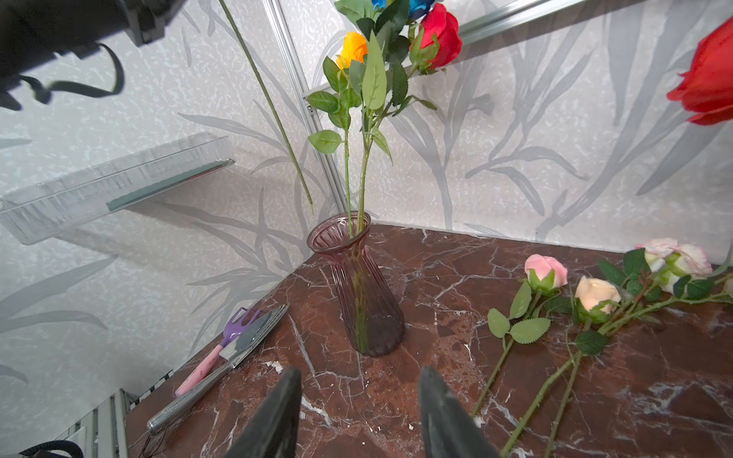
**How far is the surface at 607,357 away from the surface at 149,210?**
845 mm

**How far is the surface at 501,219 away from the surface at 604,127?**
233 mm

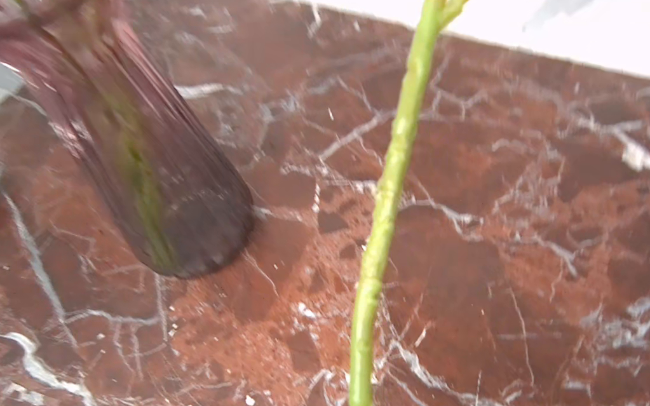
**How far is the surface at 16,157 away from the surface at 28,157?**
16 mm

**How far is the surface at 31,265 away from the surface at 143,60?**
245 mm

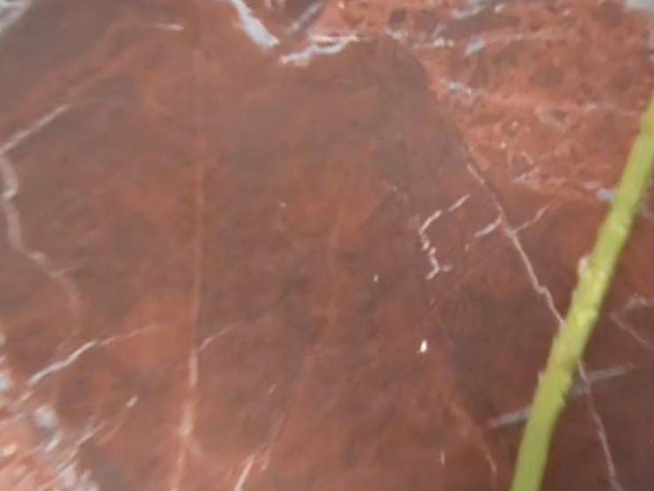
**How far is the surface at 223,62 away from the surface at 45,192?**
43 mm

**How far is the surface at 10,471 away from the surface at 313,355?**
62 mm

